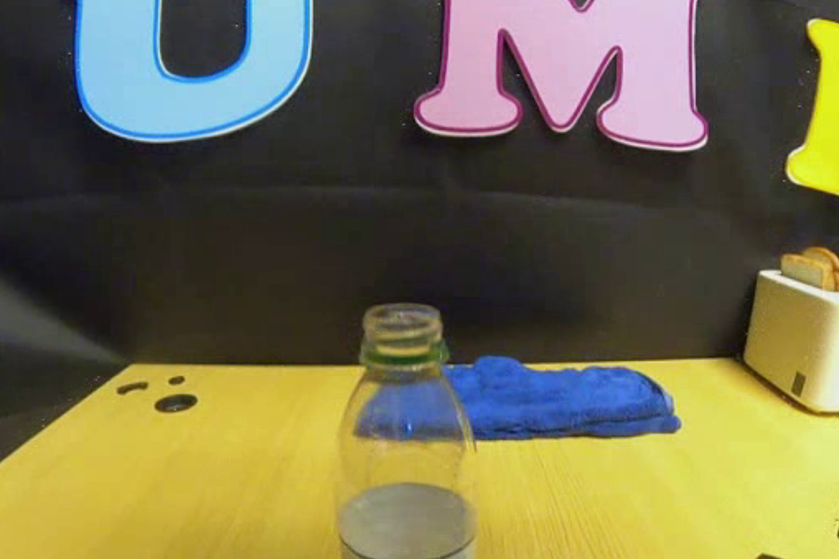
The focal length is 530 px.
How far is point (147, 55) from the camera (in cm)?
45.9
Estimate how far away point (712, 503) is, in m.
0.375
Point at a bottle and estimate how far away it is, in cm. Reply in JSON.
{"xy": [404, 512], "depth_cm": 18.4}
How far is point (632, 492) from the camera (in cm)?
40.7
